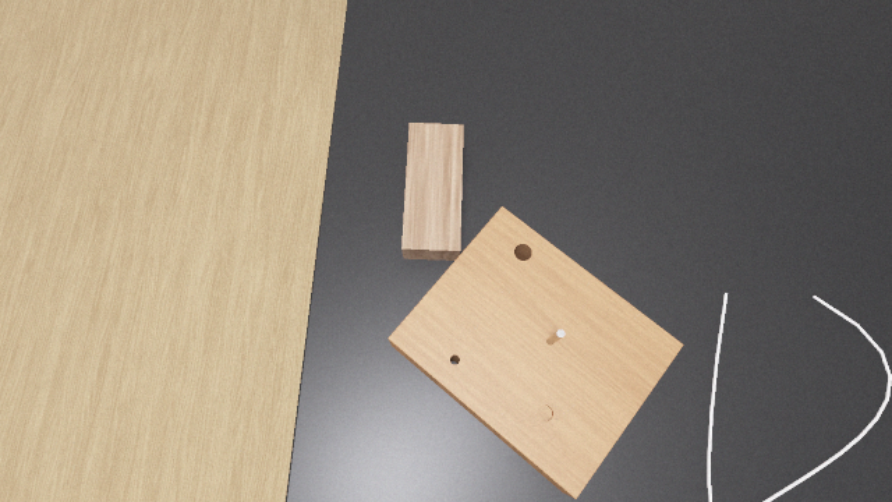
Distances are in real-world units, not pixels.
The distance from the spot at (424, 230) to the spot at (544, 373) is 0.171 m.
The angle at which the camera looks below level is 73 degrees.
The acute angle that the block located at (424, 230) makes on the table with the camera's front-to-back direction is 2 degrees.
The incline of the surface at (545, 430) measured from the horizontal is 0 degrees.
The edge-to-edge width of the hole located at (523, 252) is 0.016 m.
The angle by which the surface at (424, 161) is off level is 0 degrees.
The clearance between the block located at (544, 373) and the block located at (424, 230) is 0.005 m.
